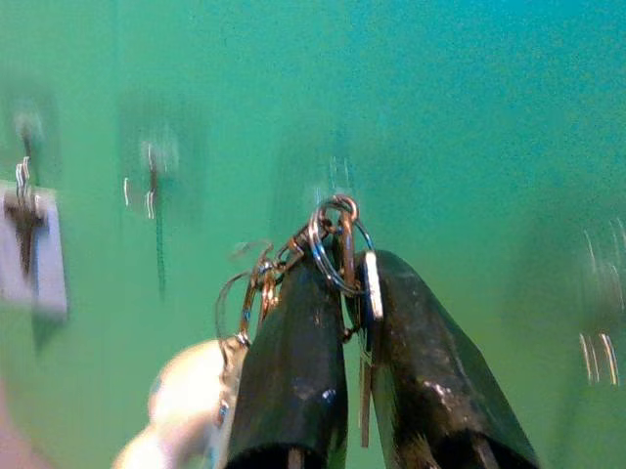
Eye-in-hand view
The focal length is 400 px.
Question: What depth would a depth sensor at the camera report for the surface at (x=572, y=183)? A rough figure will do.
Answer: 115 millimetres

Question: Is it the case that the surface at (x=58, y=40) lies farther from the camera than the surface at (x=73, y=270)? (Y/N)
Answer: N

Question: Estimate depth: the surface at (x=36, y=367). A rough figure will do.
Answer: 310 millimetres

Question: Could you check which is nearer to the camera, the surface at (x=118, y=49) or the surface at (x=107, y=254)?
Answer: The surface at (x=118, y=49)

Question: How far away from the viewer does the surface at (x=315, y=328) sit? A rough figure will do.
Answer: 68 millimetres

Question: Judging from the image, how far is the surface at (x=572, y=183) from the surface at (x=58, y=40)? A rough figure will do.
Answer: 239 millimetres

